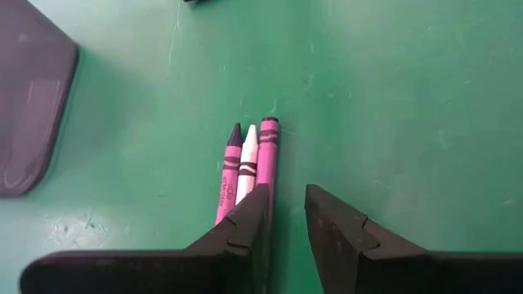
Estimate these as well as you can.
What's the range from the camera to the outer purple crayon at (267, 167)?
Options: 4.8 in | 10.4 in | 22.5 in
Answer: 4.8 in
how far is the outer purple crayon at (267, 167) off the gripper centerline, left or right? Give it in inches.
Answer: Left: 0.3 in
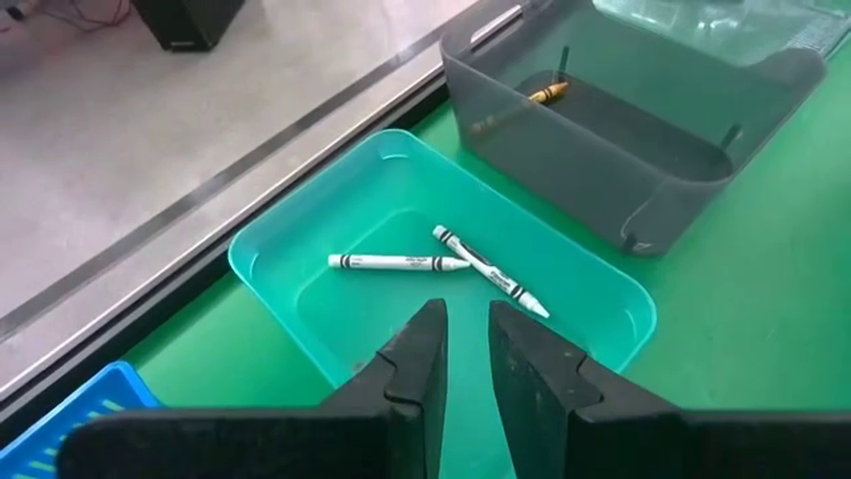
What's the range from the camera to the teal plastic bin at (387, 214)?
Options: 12.0 in | 23.2 in | 6.2 in | 3.2 in
Answer: 12.0 in
how far is the teal plastic bin at (387, 214) off the gripper centerline, left or right?
Options: left: 1.6 in | right: 1.6 in
Answer: left: 1.6 in
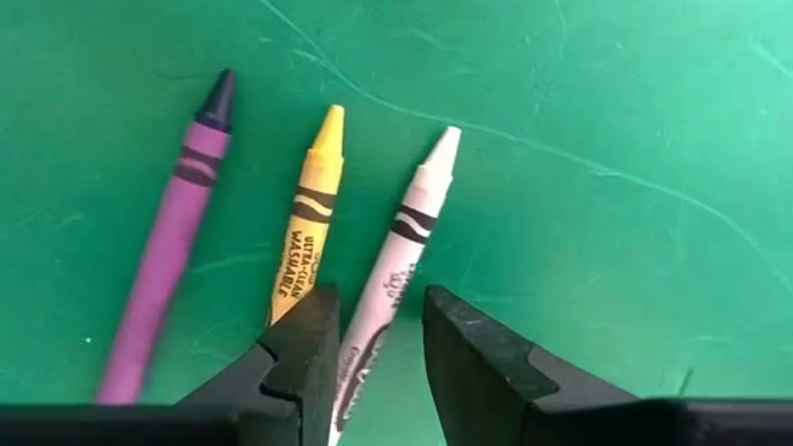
What's the range from the camera to the yellow wrapper at (302, 249)?
Options: 8.1 in | 3.9 in
Answer: 3.9 in
how far is the yellow wrapper at (302, 249) off the gripper centerline, left or right? Give it in inches.
Answer: Left: 0.8 in
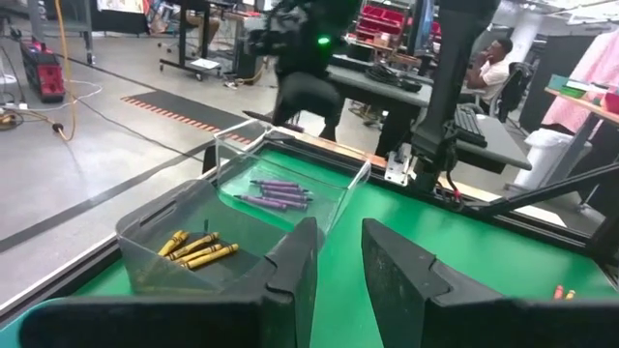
What's the range from the camera to the grey bin at (184, 237)?
Options: 16.4 in | 3.6 in | 7.7 in
Answer: 16.4 in
how far is the grey bin at (184, 237) off the gripper centerline, left or right?
Options: right: 7.2 in | left: 7.2 in
Answer: left: 7.2 in
